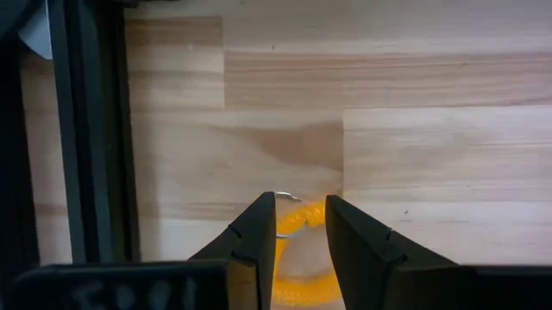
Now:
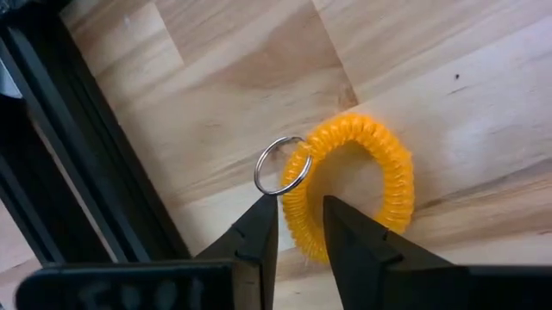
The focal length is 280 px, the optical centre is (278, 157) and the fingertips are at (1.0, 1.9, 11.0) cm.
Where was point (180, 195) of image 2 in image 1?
[161, 208]
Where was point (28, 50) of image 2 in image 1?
[87, 25]
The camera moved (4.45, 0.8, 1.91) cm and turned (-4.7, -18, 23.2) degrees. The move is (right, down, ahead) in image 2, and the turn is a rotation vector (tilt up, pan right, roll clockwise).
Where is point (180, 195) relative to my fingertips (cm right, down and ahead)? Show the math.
Match in image 1: (161, 208)
Lens distortion: small
With the camera's turn undone = (161, 208) rotated by (4.7, 18, -23.2) degrees = (276, 204)
Shift in x = 276 − 180 = 96 px
Pixels from centre = 276 − 278 = -2 px
Depth = (focal length × move right − pixels from centre × move ahead) / shift = (280 × 4.45 − (-2) × 1.91) / 96 = (1246 − (-3.82)) / 96 = 1249.82 / 96 = 13.0 cm
Right of the camera = (x − centre x) × depth / focal length = (180 − 278) × 13.0 / 280 = -4.5 cm
Down from the camera = (y − centre y) × depth / focal length = (195 − 157) × 13.0 / 280 = 1.8 cm
From the fingertips = (right, down, depth) − fingertips = (-4.5, 1.8, 13.0) − (1.0, 1.9, 11.0) = (-5.5, -0.1, 2.0) cm
If I closed now, would that point be between the fingertips? no
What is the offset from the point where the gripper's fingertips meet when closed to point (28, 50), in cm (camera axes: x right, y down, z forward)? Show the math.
Match in image 1: (87, 25)
Lens distortion: small
With the camera's turn undone = (87, 25) rotated by (4.7, 18, -23.2) degrees = (157, 80)
Shift in x = 157 − 28 = 129 px
Pixels from centre = 157 − 278 = -121 px
Depth = (focal length × move right − pixels from centre × move ahead) / shift = (280 × 4.45 − (-121) × 1.91) / 129 = (1246 − (-231.11)) / 129 = 1477.11 / 129 = 11.5 cm
Right of the camera ≈ -10.4 cm
Down from the camera ≈ -4.5 cm
From the fingertips = (right, down, depth) − fingertips = (-10.4, -4.5, 11.5) − (1.0, 1.9, 11.0) = (-11.4, -6.4, 0.5) cm
If I closed now, would that point be between the fingertips? no
